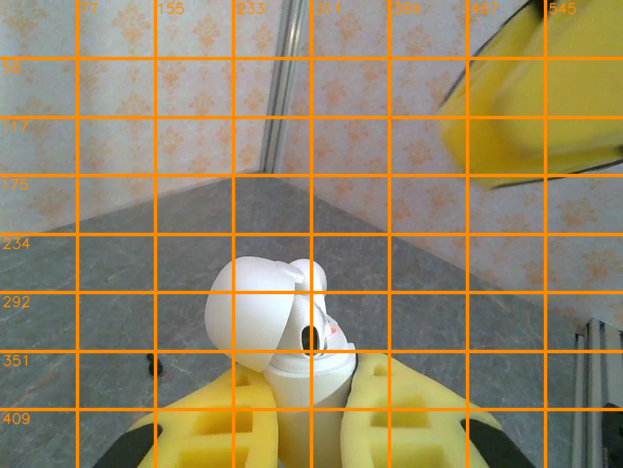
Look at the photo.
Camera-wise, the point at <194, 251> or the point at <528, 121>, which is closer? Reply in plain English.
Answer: The closer one is the point at <528, 121>.
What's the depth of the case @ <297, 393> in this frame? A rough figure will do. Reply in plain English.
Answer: Maybe 7 cm.
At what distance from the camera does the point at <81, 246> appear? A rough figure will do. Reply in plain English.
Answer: Maybe 55 cm.
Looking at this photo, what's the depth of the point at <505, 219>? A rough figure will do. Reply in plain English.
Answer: Around 69 cm.
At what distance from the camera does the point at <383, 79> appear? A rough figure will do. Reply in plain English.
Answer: I'd say 74 cm.
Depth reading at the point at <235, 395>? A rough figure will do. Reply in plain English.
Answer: Approximately 7 cm.
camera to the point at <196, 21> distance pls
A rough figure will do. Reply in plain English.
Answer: Close to 64 cm.
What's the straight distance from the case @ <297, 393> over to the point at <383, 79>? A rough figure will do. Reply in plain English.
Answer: My estimate is 75 cm.
